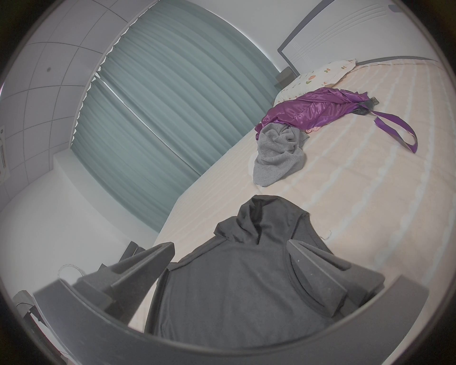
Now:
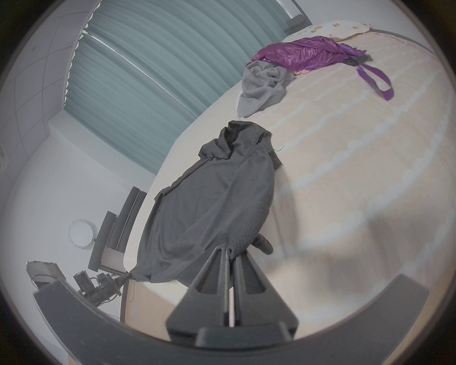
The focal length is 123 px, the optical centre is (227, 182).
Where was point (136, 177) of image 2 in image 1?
[135, 231]
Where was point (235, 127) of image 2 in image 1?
[258, 202]
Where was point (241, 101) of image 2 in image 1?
[257, 167]
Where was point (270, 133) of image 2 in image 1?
[308, 213]
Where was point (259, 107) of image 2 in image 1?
[281, 176]
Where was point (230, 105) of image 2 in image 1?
[240, 167]
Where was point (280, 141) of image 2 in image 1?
[325, 225]
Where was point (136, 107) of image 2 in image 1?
[140, 161]
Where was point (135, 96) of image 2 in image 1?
[140, 151]
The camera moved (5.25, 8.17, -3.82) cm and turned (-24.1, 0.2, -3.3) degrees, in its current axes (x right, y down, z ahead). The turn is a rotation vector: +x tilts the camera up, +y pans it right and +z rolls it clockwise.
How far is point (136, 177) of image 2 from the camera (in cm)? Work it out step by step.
Match in image 1: (135, 231)
Lens distortion: too large to triangulate
Estimated depth ≈ 210.0 cm
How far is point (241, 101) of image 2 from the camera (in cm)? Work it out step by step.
Match in image 1: (257, 167)
Lens distortion: too large to triangulate
Estimated depth ≈ 36.1 cm
